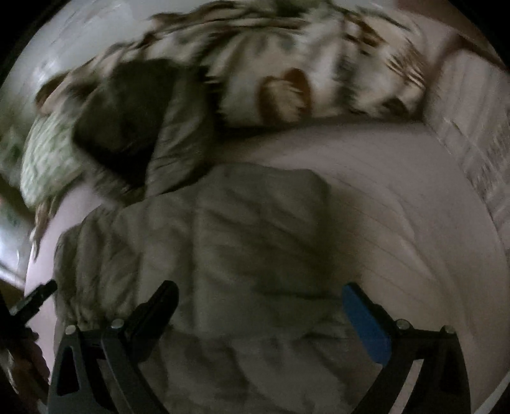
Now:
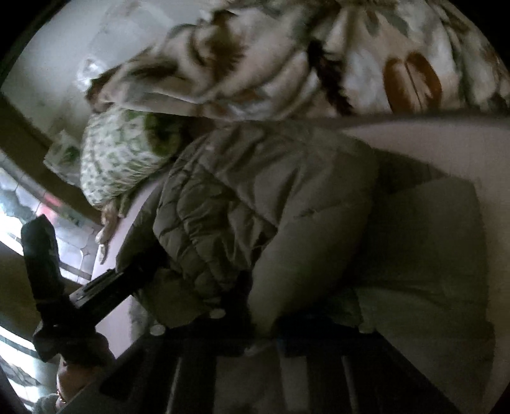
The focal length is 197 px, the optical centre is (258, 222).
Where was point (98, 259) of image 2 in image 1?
[31, 258]
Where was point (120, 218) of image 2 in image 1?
[49, 219]
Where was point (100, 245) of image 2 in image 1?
[33, 245]
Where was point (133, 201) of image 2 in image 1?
[60, 203]
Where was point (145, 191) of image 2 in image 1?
[70, 196]
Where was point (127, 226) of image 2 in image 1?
[55, 225]
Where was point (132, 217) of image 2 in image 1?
[59, 217]
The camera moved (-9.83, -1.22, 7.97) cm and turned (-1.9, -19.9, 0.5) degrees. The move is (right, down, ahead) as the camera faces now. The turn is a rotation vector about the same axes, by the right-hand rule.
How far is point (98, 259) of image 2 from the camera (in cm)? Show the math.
Same point in image 1: (31, 258)
Lens distortion: too large to triangulate
Estimated depth ≈ 51.1 cm
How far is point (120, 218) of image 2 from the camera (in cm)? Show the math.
Same point in image 1: (49, 219)
Lens distortion: too large to triangulate
Estimated depth ≈ 51.3 cm
